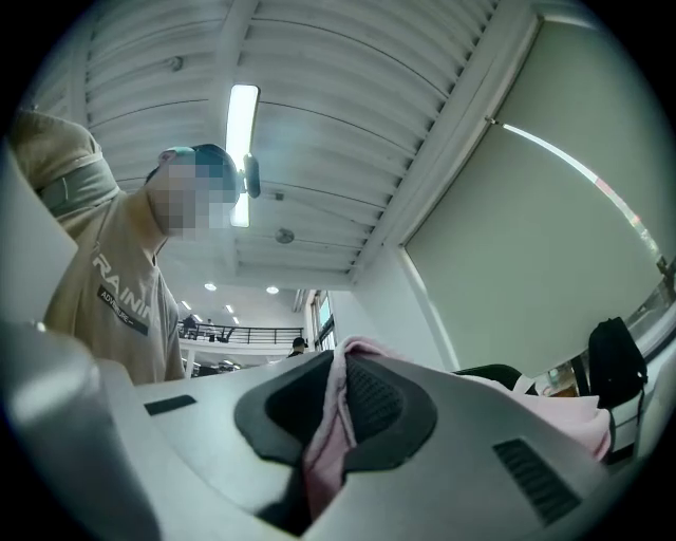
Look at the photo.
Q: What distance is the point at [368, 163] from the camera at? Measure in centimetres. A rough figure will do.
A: Approximately 147 centimetres.
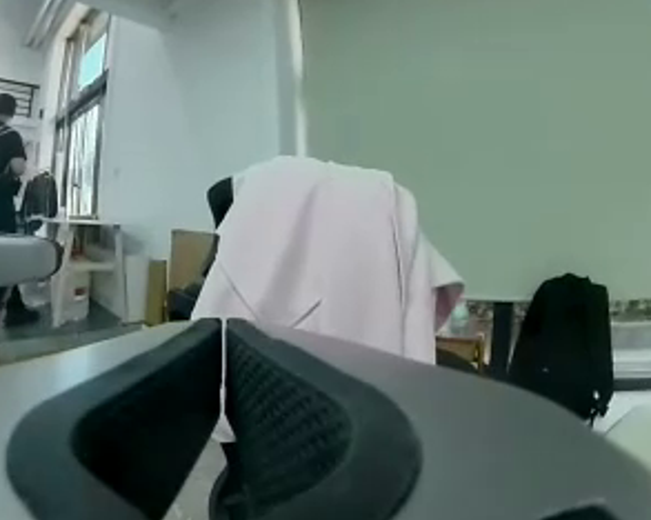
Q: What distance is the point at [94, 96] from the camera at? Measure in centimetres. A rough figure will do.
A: Approximately 352 centimetres.
